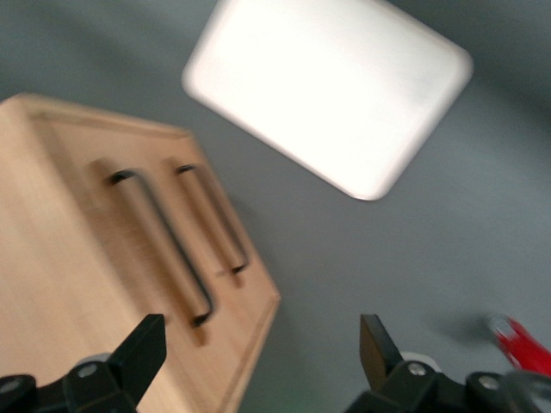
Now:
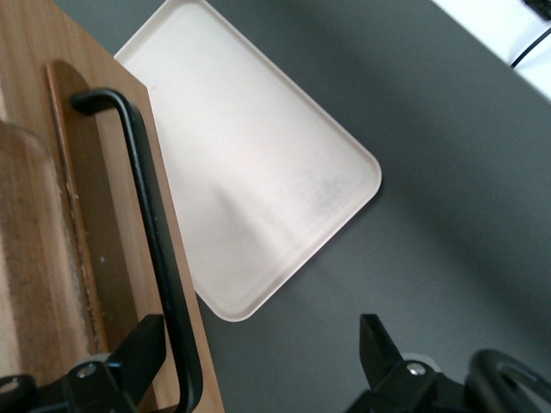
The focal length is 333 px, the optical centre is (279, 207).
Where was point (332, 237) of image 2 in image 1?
[432, 121]
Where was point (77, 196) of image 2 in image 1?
moved
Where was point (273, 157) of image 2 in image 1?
[373, 67]
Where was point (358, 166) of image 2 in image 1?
[445, 59]
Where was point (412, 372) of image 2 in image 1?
on the gripper
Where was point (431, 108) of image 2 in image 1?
out of view
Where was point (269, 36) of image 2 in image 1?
out of view
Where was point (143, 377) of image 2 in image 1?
on the gripper
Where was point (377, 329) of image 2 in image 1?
on the gripper
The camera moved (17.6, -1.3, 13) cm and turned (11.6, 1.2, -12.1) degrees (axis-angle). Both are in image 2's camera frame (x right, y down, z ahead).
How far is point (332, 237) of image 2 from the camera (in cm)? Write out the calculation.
Match in image 1: (432, 121)
Lens distortion: small
Corrected for the turn = (432, 121) rotated by (-11.6, -1.2, 12.1) degrees = (428, 222)
Disparity in x = 428 - 332 = 96 px
Pixels from centre = 428 - 279 = 149 px
Depth = (focal length * move right - pixels from centre * move ahead) / disparity = (333 * 17.6 - 149 * 13) / 96 = (5860.8 - 1937) / 96 = 3923.8 / 96 = 40.9 cm
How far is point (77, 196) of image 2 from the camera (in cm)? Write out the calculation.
Match in image 1: it moved, so can't triangulate
Depth by eye: about 14.7 cm
